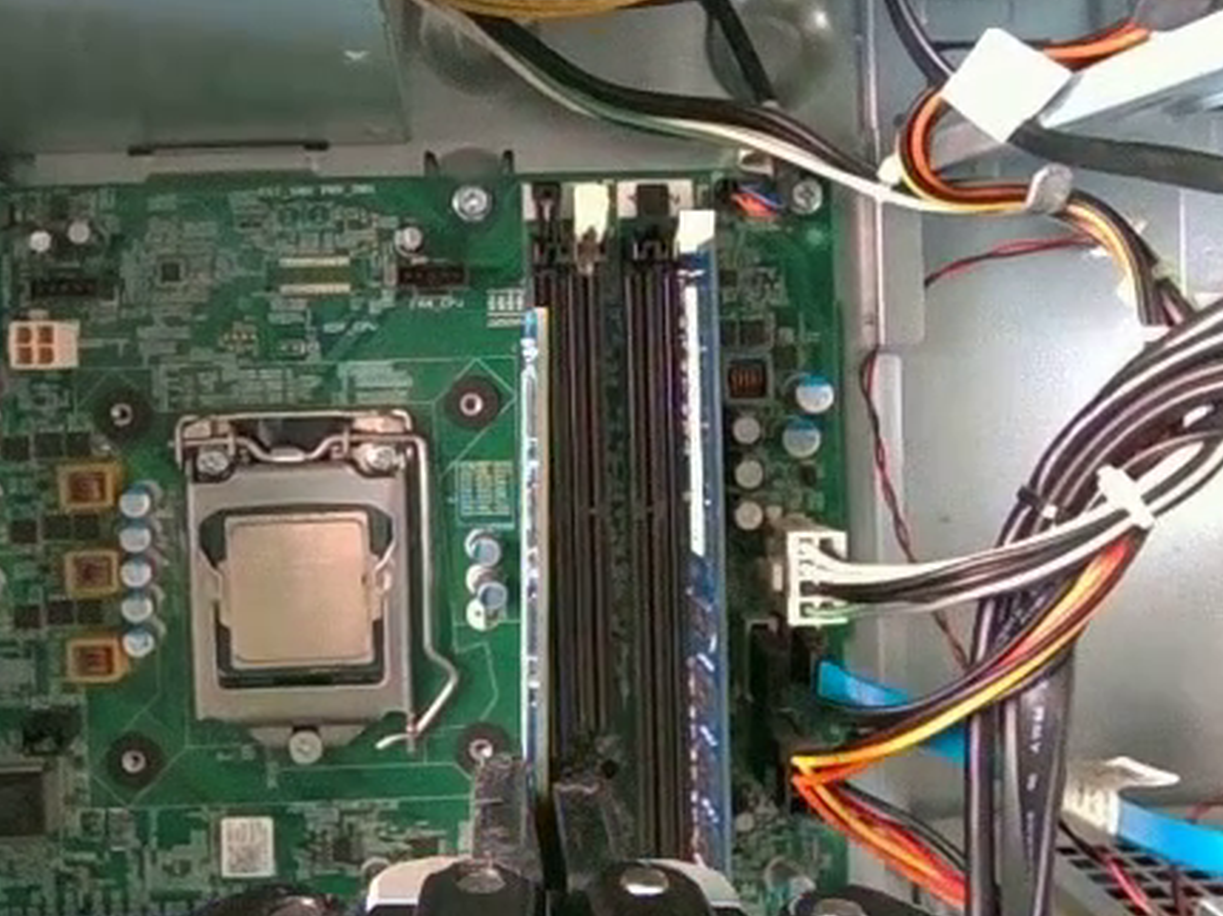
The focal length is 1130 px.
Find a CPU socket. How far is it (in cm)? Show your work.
Position in the image: (308, 504)
Endpoints: (301, 413), (310, 728)
Apparent size = √((310 - 301)² + (728 - 413)²) = 315 px
True size ≈ 6.7 cm
Distance = focal length × true size / apparent size = 1130 × 6.7 / 315 = 24.0 cm
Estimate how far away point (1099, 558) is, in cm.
19.6
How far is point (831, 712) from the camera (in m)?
0.212
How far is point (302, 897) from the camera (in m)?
0.100
